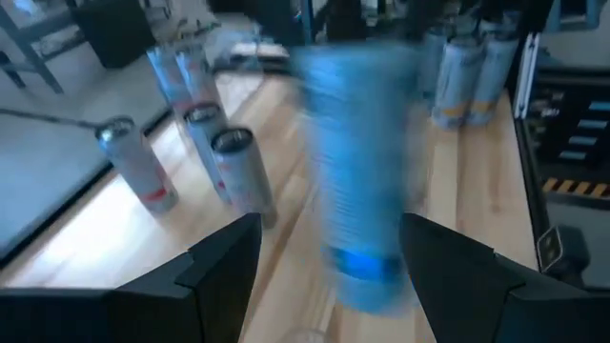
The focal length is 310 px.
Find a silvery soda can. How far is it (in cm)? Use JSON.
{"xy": [124, 143], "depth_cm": 42.1}
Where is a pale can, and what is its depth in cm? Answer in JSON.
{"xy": [500, 41], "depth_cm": 48.6}
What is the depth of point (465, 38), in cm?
50.5
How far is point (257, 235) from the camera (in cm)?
9.8
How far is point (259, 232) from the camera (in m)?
0.10
